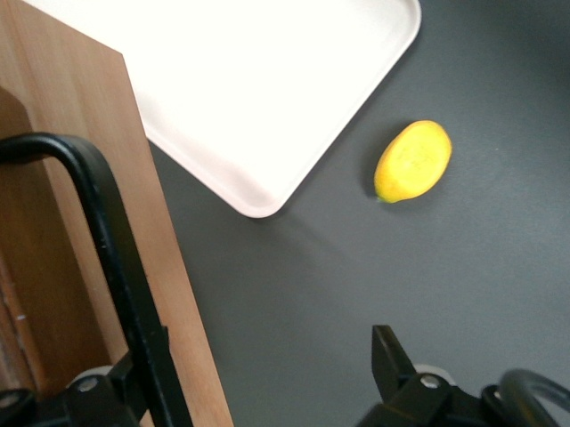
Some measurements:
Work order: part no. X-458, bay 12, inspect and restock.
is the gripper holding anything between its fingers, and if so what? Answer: nothing between its fingers
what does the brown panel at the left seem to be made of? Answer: It seems to be made of wood, or something with a wood-grain finish.
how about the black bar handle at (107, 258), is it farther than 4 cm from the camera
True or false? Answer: true
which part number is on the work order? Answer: X-458
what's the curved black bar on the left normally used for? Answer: It looks like a handle, used for pulling something open.
